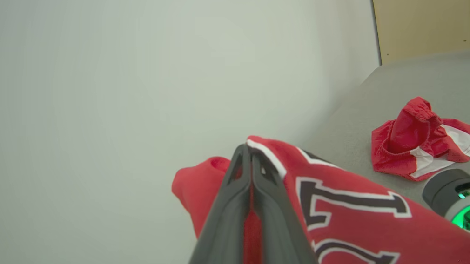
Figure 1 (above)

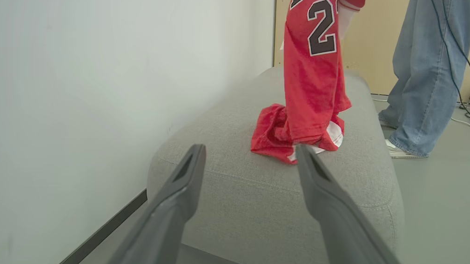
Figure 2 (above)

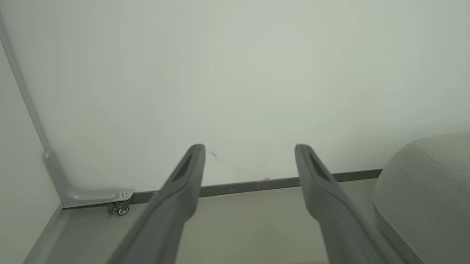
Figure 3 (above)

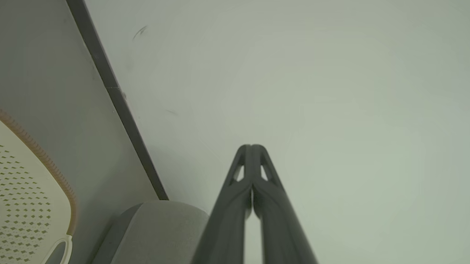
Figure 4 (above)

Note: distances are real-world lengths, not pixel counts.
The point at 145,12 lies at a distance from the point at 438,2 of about 53.1 centimetres.
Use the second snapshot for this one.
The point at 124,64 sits 75.1 centimetres from the camera.
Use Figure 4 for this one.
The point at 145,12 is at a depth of 45.1 centimetres.
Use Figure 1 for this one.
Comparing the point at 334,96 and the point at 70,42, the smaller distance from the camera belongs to the point at 70,42.
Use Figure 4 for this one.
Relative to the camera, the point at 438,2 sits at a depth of 34.7 centimetres.
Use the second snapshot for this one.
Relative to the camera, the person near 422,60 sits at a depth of 85.3 centimetres.
